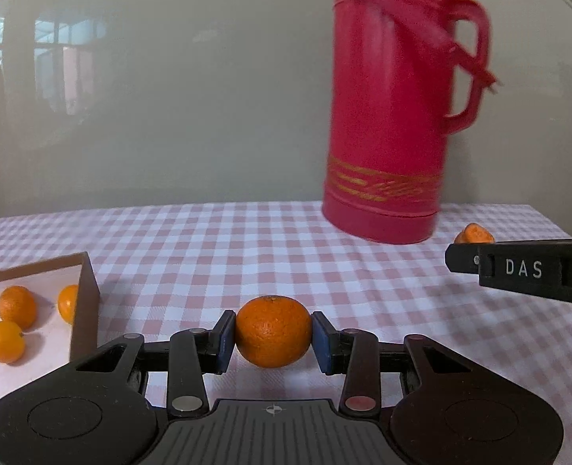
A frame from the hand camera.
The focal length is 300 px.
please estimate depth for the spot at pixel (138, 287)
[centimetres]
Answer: Depth: 23.9 cm.
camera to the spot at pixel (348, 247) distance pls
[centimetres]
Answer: Somewhere near 30.7 cm.
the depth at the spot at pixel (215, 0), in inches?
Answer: About 11.9 in from the camera.
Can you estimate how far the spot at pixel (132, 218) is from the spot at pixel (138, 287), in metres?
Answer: Around 0.155 m, point to point.
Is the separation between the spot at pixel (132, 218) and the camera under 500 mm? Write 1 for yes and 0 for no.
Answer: 1
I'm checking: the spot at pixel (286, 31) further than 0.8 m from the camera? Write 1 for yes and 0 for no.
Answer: 0
